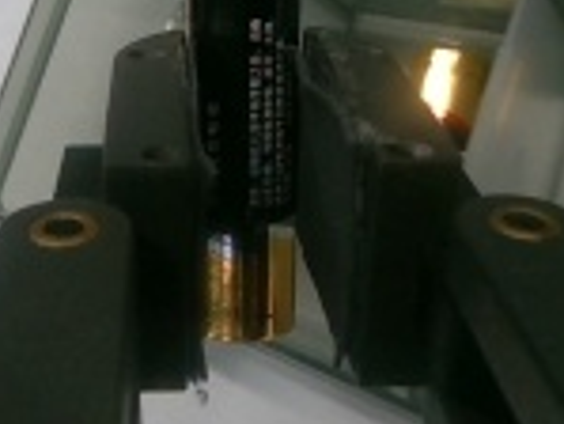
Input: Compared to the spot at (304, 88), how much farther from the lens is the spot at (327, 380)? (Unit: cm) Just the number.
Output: 7.0
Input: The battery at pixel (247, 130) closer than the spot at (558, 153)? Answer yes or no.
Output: yes
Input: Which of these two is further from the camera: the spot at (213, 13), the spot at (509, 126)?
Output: spot at (509, 126)
